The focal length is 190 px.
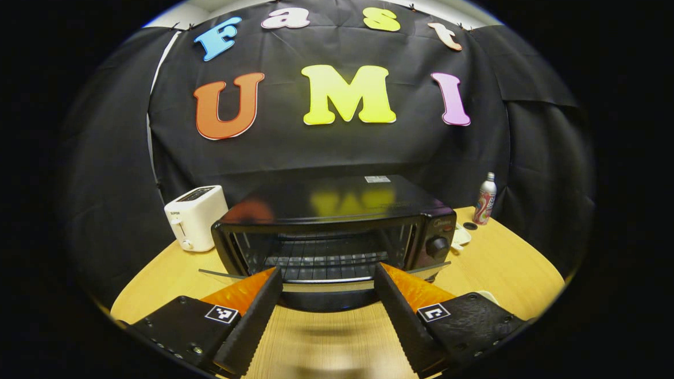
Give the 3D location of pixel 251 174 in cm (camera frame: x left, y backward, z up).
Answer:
(29.3, -58.1, 5.9)

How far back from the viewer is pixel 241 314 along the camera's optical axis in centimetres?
6.5

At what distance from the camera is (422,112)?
1.915ft

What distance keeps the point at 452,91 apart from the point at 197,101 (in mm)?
1029

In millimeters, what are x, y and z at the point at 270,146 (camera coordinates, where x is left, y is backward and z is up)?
(220, -567, 165)

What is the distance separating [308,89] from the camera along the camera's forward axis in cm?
53.4

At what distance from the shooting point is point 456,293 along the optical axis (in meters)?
0.227

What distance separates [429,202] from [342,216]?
11.9cm

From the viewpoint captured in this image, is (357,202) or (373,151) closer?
(357,202)

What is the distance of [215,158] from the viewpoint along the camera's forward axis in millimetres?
548

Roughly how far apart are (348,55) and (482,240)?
80.7 centimetres

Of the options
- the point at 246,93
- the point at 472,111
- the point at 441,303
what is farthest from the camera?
the point at 472,111

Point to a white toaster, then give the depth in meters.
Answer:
[195, 216], 0.337 meters

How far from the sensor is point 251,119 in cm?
53.5

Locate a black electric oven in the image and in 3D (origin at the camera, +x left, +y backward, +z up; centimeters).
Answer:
[333, 224], at (0.4, -19.1, -4.2)

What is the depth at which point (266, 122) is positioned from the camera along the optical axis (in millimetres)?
545

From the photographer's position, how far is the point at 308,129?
0.567m

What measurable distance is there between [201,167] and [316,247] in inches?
21.75

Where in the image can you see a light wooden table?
[499,269]

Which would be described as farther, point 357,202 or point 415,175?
point 415,175
